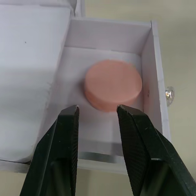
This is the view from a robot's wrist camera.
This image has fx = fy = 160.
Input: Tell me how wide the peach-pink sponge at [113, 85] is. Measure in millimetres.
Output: about 52 mm
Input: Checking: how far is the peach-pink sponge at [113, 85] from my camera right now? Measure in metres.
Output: about 0.145 m
